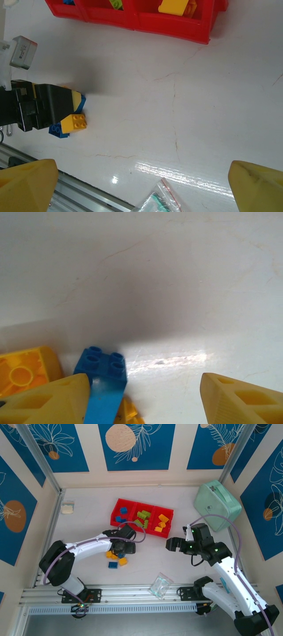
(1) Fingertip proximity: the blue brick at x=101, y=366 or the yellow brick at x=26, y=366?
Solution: The blue brick
